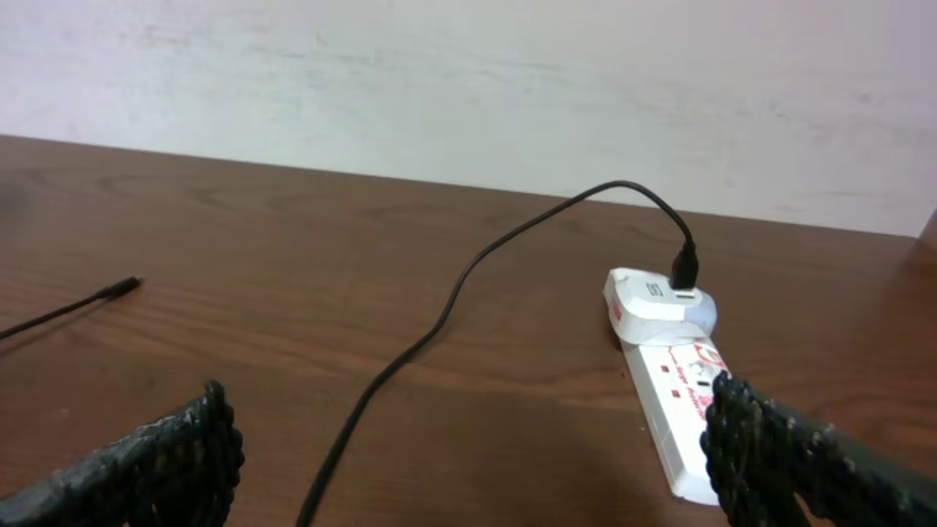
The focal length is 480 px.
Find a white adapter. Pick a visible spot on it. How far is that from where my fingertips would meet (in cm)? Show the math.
Where the fingertips would meet: pixel (463, 435), depth ~ 9.5 cm
White adapter: pixel (662, 316), depth ~ 32.4 cm
Ahead = object depth - fingertip depth = 32.4 - 9.5 = 22.9 cm
Right of the fingertips ~ 13.6 cm
Down from the fingertips ~ 0.3 cm
Distance = sqrt(ahead**2 + right**2 + down**2) = sqrt(22.9**2 + 13.6**2 + 0.3**2) = 26.6 cm
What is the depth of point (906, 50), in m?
0.51
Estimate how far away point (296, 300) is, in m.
0.39
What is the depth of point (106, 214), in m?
0.49
